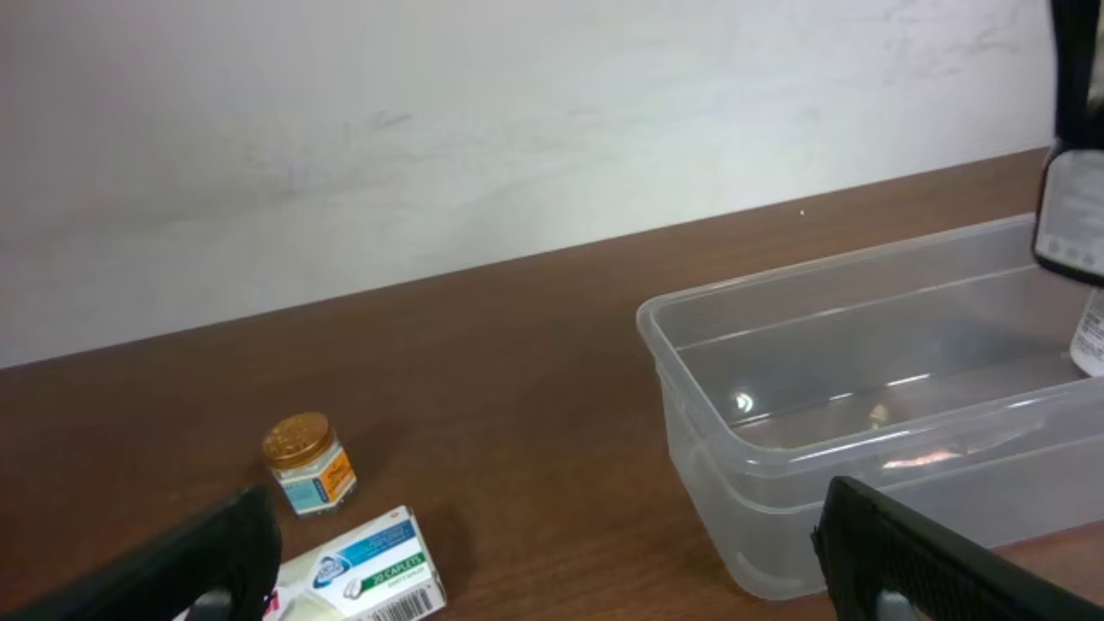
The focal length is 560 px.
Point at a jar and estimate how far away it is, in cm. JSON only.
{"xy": [304, 454], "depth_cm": 31.3}
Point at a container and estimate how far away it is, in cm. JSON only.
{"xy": [871, 364], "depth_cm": 34.5}
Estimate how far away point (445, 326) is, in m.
0.51
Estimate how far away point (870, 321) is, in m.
0.33
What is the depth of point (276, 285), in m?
0.59
